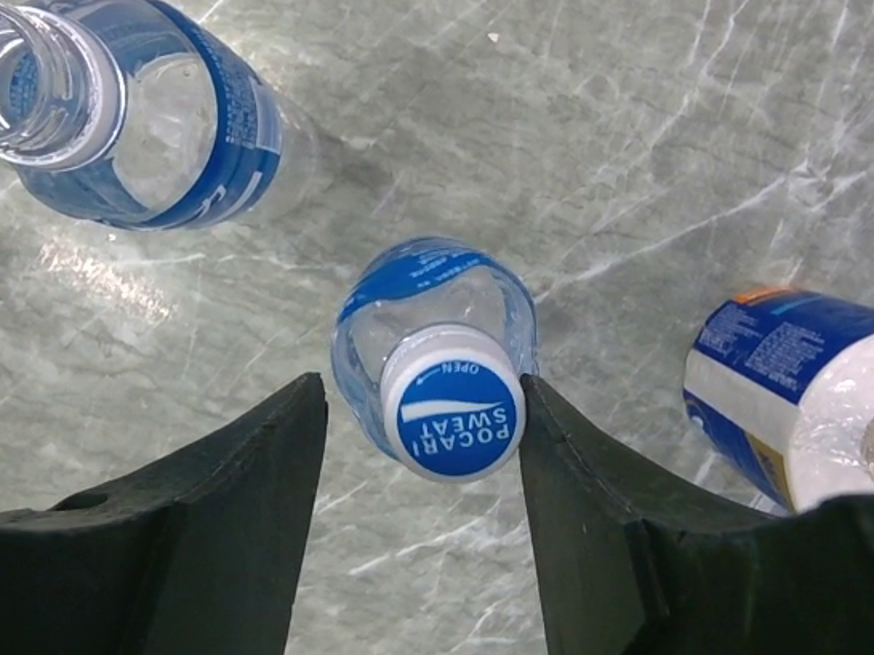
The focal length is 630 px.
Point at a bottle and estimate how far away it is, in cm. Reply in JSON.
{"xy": [128, 119], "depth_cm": 13.6}
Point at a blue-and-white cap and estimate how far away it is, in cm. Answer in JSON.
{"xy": [452, 396], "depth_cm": 13.3}
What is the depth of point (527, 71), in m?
0.319
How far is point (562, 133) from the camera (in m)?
0.326
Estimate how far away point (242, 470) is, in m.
0.090
